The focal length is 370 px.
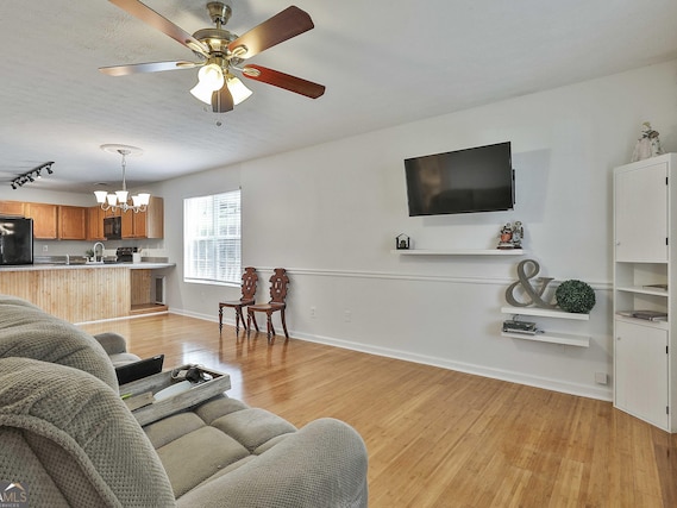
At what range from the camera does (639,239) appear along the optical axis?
8.72 feet

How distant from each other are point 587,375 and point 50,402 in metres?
3.60

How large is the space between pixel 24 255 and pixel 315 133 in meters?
6.38

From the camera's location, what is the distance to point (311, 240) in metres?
4.93

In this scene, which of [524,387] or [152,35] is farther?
[524,387]

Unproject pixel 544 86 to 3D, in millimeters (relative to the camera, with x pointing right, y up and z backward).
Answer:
(1730, 1411, -3166)

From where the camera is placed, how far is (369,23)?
7.40 feet

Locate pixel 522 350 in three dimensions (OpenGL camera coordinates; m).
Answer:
(1.65, -0.86, -3.38)

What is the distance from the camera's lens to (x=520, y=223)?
336cm

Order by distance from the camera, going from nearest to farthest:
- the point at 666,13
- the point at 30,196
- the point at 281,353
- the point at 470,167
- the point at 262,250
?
the point at 666,13 < the point at 470,167 < the point at 281,353 < the point at 262,250 < the point at 30,196

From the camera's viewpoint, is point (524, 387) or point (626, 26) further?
point (524, 387)

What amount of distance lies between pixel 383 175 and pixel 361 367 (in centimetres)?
210

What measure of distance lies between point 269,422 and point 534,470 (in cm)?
155

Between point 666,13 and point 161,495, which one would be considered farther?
point 666,13

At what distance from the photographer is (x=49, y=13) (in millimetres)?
2084

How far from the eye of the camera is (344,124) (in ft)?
13.2

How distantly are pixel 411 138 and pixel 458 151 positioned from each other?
0.69 metres

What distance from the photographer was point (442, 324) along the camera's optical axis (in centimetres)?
382

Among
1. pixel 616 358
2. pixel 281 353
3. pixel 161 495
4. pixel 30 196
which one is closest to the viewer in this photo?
pixel 161 495

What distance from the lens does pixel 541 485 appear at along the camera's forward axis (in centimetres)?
194

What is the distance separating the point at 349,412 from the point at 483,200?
85.2 inches

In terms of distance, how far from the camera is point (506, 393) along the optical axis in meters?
3.15

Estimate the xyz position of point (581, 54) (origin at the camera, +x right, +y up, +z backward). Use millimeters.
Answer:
(1714, 1412, -2663)
